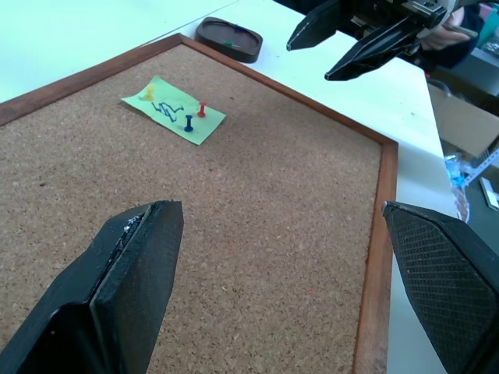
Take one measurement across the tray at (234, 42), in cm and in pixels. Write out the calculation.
Actual size: about 8.7 cm
Edges: (197, 27), (259, 52)
Apparent size = sqrt((259 - 197)^2 + (52 - 27)^2) = 67 px
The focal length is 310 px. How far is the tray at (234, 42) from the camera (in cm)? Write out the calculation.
Depth = focal length * actual size / apparent size = 310 * 8.7 / 67 = 40.3 cm
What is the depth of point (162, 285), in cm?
8.2
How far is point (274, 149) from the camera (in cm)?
27.4
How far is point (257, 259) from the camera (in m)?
0.191
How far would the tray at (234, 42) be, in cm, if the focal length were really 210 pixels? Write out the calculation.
Depth = focal length * actual size / apparent size = 210 * 8.7 / 67 = 27.3 cm
